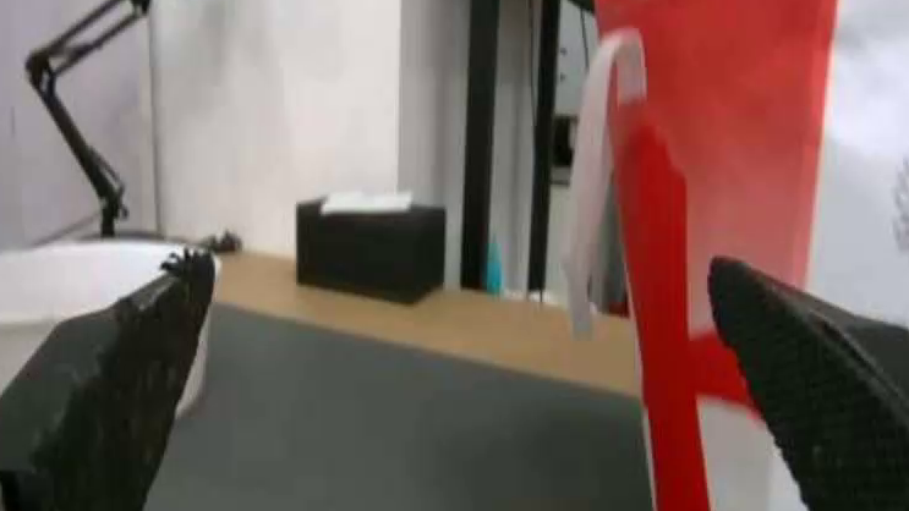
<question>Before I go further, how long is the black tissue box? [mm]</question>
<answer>228 millimeters</answer>
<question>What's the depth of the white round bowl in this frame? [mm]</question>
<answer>559 millimeters</answer>
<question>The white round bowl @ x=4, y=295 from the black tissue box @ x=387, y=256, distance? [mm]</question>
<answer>462 millimeters</answer>
